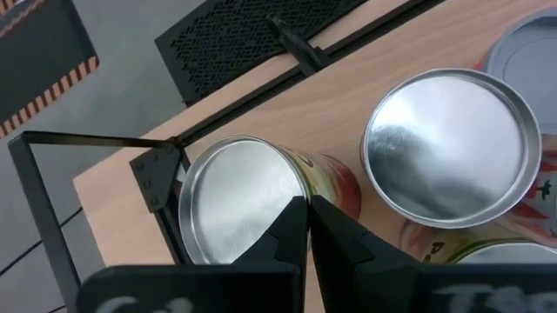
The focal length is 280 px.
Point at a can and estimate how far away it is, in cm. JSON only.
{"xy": [451, 144], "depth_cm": 11.9}
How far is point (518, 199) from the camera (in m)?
0.113
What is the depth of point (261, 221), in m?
0.125
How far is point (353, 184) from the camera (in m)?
0.214
